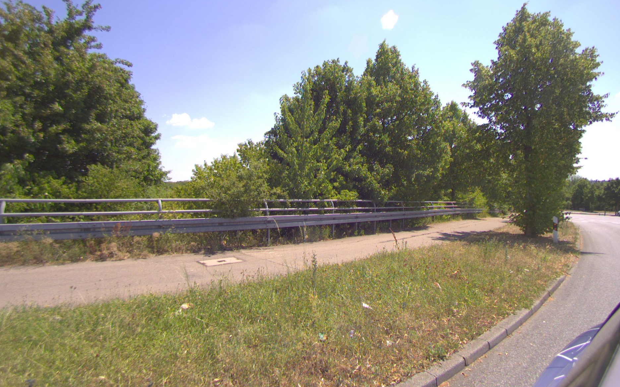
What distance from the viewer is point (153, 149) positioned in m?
12.9

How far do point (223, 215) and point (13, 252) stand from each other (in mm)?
3814

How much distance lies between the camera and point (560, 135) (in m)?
12.0

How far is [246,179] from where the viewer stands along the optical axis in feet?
29.6

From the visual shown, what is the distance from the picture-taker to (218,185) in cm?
860

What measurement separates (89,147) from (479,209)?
26093mm

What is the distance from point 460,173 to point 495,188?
1128cm

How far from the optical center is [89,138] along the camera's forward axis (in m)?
8.33

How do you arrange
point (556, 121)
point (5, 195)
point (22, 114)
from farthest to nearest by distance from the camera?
point (556, 121), point (22, 114), point (5, 195)

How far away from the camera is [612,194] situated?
7205 centimetres

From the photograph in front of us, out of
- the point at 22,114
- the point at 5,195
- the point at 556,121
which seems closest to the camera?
the point at 5,195

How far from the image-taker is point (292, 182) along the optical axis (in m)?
10.6

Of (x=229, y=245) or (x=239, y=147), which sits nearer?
(x=229, y=245)

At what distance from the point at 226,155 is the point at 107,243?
3971mm

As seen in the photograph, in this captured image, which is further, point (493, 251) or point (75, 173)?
point (75, 173)

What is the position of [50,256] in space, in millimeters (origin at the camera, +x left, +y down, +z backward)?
(4555, 1069, -5709)

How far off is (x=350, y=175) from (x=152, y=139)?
788 cm

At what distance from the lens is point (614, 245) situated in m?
11.0

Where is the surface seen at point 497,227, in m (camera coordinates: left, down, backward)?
(-8.68, 1.53, -15.42)

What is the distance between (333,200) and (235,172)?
4.03 meters

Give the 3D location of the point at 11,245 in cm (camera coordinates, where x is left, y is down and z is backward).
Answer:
(506, 85, -549)

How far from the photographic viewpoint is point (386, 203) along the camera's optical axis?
14884 mm

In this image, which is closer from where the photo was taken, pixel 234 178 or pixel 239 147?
pixel 234 178
